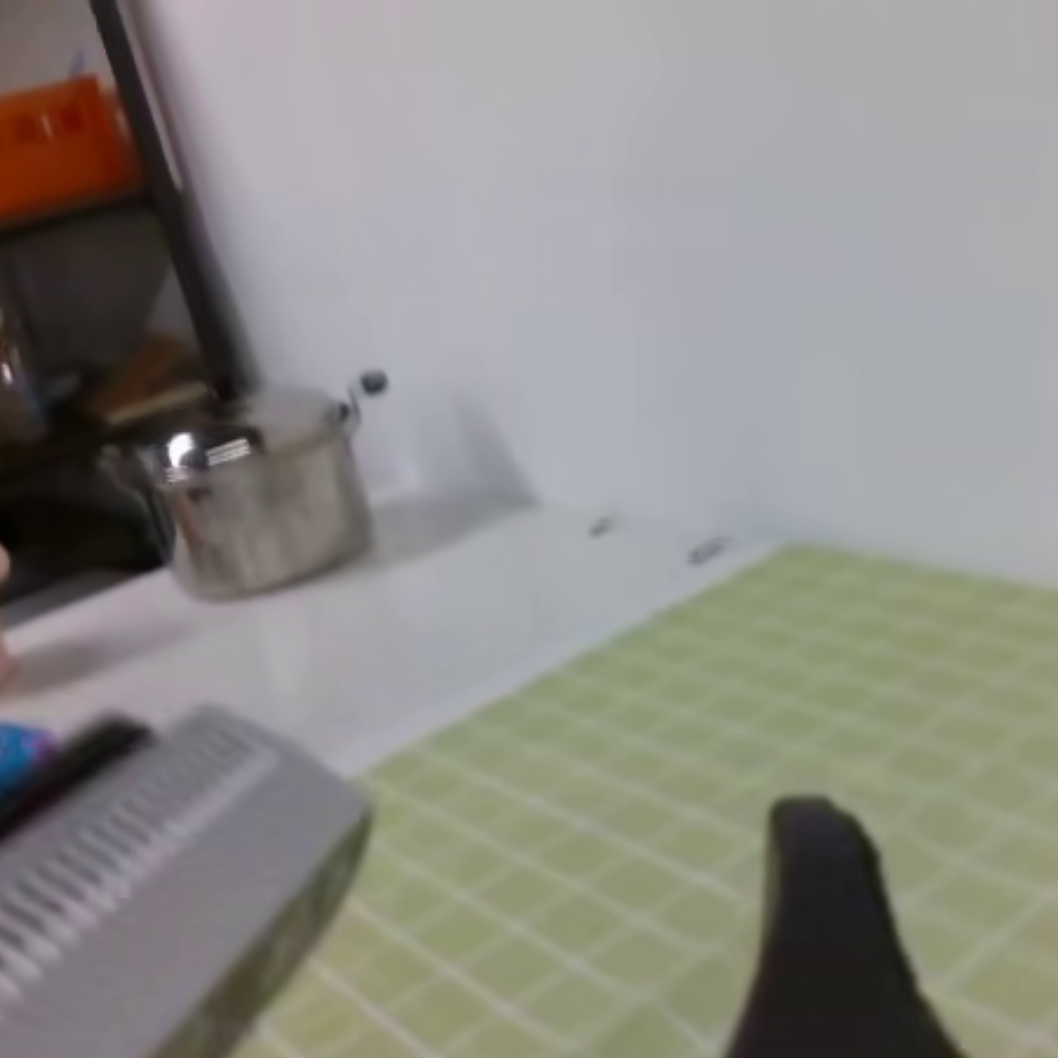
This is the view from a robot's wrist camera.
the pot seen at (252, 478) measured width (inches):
7.4
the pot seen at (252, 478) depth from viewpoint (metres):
1.260
